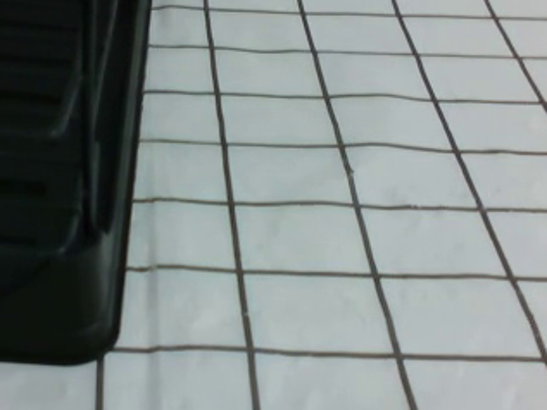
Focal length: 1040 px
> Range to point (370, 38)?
approximately 54.9 cm
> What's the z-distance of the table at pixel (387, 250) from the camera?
approximately 41.8 cm
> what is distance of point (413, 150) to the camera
approximately 47.4 cm
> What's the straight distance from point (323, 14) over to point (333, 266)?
approximately 20.1 cm
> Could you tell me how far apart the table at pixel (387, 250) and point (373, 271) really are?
approximately 1.5 cm
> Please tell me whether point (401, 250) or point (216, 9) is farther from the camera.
point (216, 9)
